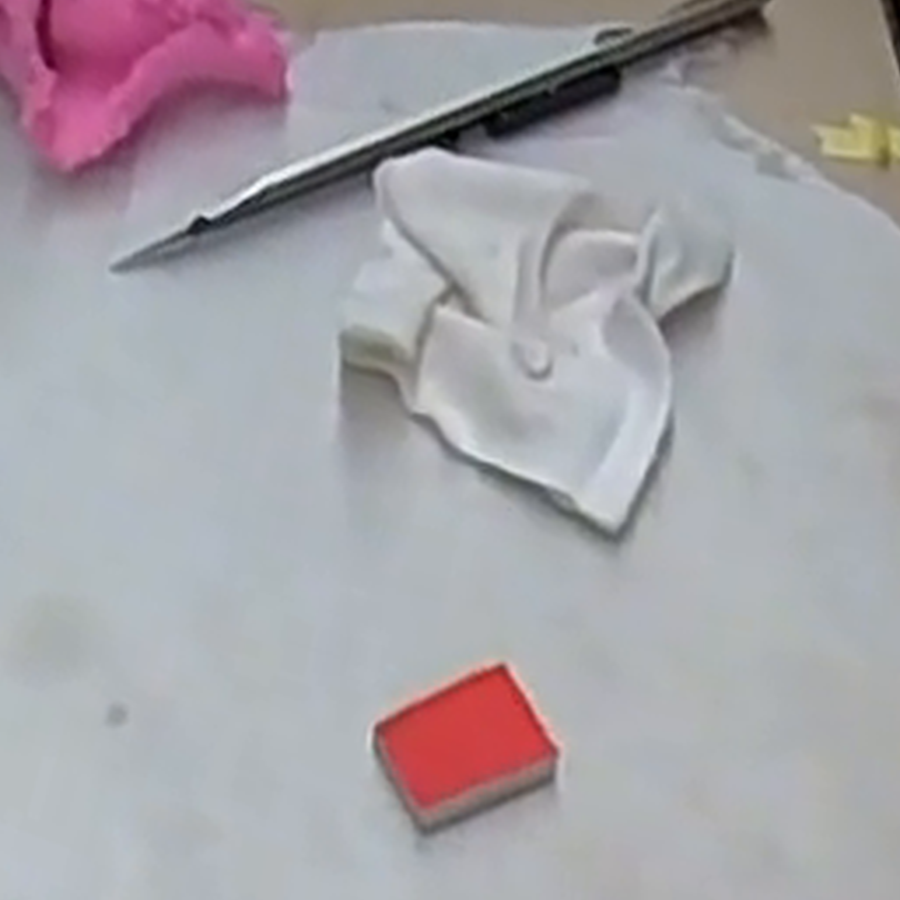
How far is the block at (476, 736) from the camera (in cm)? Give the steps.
Edges: (391, 786), (537, 712)
Actual size ≈ 2.4 cm
Size in the image = √((537 − 391)² + (786 − 712)²) = 164 px
Focal length ≈ 2030 px
Distance from the camera = focal length × actual size / size in the image = 2030 × 2.4 / 164 = 29.7 cm
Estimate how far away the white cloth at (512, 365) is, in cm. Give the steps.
Edges: (351, 284), (671, 409)
Actual size ≈ 5.8 cm
Size in the image = √((671 − 351)² + (409 − 284)²) = 344 px
Distance from the camera = focal length × actual size / size in the image = 2030 × 5.8 / 344 = 34.2 cm
